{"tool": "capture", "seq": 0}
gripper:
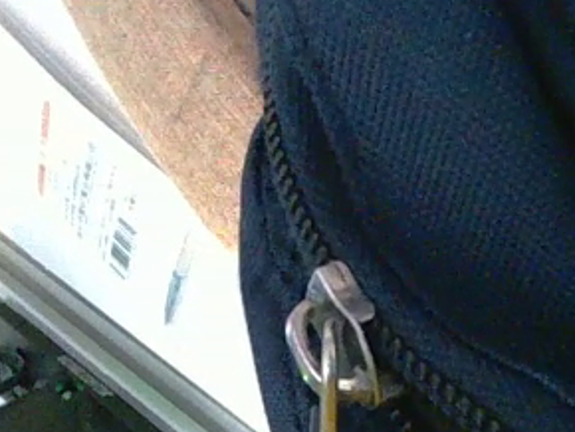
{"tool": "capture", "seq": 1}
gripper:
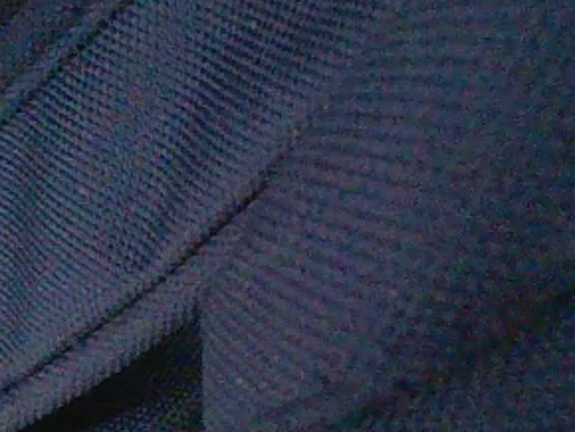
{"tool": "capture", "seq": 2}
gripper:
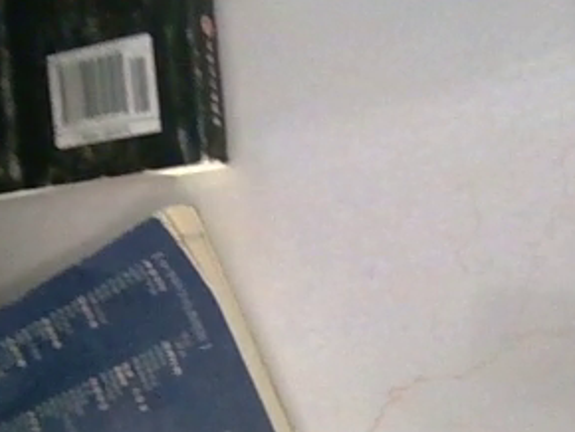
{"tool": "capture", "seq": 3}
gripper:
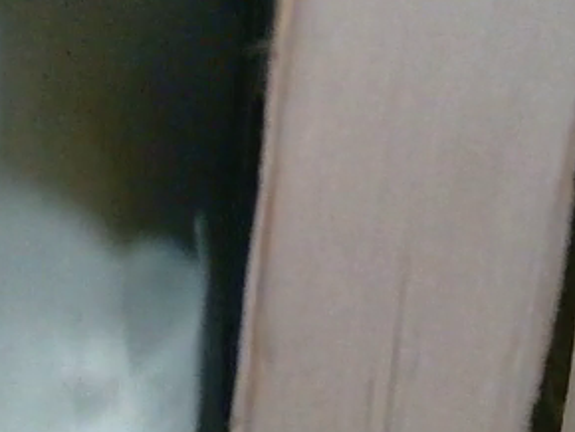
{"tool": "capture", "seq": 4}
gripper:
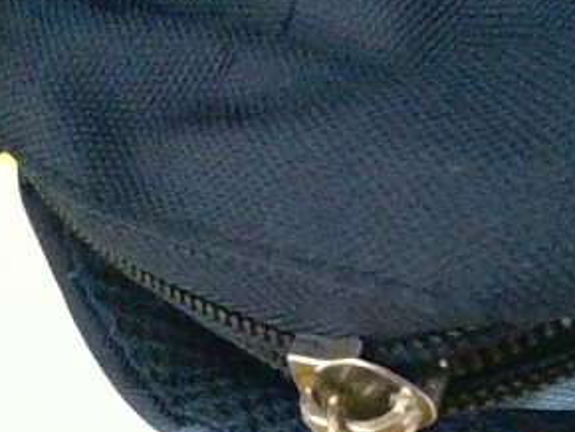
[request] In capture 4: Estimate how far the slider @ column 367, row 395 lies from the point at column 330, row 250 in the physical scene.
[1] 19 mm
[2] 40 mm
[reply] 1
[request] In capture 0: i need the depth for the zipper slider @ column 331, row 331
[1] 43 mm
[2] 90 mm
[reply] 2
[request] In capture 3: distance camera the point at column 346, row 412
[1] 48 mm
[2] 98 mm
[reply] 1
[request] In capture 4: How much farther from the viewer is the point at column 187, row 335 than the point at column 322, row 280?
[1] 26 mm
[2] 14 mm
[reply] 1
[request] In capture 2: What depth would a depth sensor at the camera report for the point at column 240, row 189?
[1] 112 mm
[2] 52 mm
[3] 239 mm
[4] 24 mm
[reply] 3
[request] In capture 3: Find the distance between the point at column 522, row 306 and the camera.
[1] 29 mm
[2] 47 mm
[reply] 2
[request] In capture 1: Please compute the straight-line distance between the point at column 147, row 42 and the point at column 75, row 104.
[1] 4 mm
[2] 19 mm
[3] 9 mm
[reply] 2
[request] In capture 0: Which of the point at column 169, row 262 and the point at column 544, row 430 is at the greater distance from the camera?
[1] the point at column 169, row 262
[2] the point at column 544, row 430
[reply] 1
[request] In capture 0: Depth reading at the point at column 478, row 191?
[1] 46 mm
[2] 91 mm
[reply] 2
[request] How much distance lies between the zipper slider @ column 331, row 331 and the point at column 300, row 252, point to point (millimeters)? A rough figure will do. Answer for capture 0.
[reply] 15 mm
